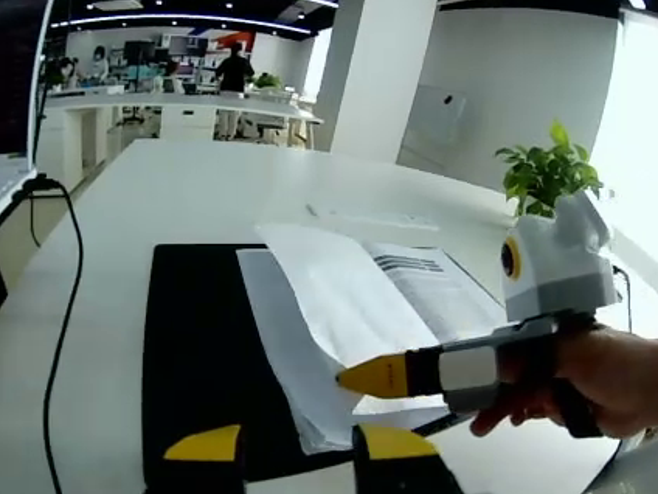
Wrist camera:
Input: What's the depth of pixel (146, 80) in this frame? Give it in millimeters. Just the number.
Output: 4384
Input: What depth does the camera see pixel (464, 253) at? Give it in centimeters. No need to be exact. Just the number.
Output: 63
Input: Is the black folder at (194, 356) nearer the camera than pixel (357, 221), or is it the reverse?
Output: black folder at (194, 356)
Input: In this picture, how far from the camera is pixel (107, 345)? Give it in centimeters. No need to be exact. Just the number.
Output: 24
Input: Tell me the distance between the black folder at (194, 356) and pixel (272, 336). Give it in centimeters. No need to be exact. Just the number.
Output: 8
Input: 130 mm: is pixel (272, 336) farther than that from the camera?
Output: yes
